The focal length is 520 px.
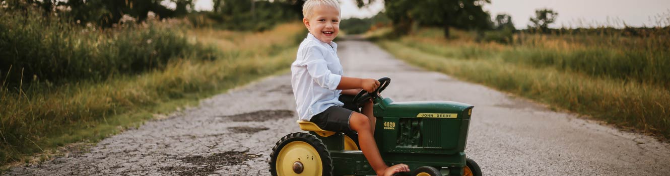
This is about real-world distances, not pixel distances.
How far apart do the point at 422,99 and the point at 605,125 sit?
9.53 feet

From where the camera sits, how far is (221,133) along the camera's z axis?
5785mm

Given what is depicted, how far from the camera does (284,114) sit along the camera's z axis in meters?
7.16

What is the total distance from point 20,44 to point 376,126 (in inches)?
228

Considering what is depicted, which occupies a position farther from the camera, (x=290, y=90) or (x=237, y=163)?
(x=290, y=90)

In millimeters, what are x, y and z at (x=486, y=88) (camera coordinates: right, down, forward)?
(3073, 5, 10625)

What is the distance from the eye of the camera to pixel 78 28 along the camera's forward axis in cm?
877

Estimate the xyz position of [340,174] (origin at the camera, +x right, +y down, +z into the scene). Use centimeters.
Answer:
(4, 59, 357)

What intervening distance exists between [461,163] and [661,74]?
6062 millimetres

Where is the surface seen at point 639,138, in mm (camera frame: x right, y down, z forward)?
(3125, 520, 5379)

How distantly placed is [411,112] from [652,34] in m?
7.34

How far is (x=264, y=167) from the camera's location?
4.22 meters

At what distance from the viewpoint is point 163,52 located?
11.1m

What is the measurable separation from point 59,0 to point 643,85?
31.7 ft

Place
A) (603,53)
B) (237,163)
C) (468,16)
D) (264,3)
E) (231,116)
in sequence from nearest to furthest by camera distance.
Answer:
(237,163) < (231,116) < (603,53) < (468,16) < (264,3)

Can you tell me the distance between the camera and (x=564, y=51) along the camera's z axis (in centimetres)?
1134

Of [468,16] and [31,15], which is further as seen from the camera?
[468,16]

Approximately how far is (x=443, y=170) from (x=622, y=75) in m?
6.92

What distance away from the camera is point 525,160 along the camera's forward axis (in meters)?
4.46

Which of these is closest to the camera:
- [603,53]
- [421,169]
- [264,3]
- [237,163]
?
[421,169]

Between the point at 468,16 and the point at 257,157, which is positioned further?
the point at 468,16

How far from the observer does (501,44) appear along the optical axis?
2011 centimetres

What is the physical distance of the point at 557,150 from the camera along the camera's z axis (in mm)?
4906
